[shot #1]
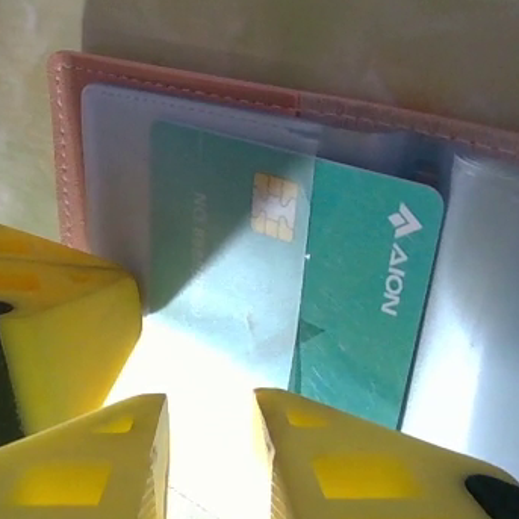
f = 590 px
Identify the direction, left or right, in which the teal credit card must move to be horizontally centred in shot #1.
left
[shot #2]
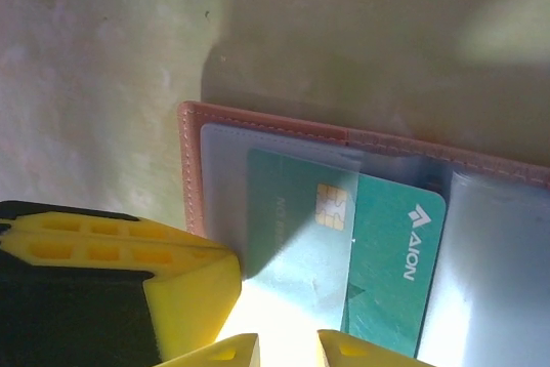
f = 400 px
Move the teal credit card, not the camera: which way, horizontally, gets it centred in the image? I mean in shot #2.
left
